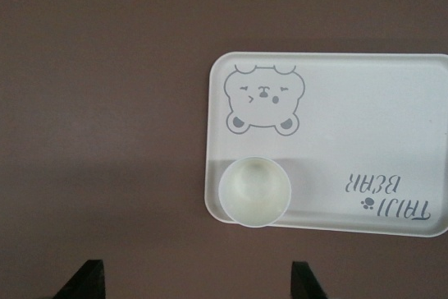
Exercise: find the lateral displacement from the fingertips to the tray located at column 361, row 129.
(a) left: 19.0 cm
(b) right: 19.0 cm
b
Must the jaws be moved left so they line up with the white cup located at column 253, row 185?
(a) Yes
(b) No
b
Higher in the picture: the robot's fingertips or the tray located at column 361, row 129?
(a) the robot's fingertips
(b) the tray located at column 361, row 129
b
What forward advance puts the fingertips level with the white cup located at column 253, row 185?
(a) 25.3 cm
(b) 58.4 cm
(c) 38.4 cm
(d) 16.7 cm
a
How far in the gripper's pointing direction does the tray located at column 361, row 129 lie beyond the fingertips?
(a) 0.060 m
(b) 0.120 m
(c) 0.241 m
c
